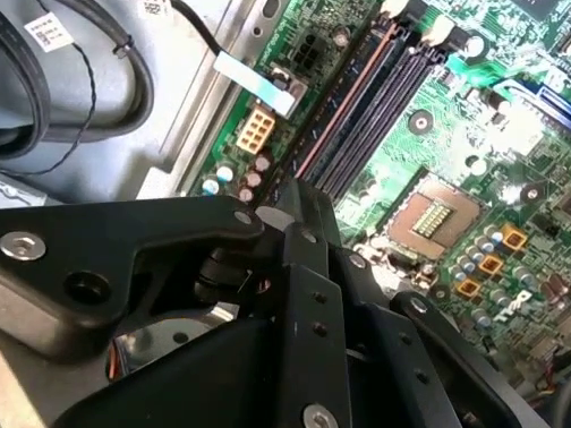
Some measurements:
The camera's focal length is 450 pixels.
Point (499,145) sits 220 millimetres from the camera.
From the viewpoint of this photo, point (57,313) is 63 millimetres away.
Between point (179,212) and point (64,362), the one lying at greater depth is point (179,212).
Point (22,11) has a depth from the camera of 193 millimetres.
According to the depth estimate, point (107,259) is 76 millimetres from the camera.
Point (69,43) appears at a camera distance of 189 millimetres.
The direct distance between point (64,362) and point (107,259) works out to 18 millimetres.
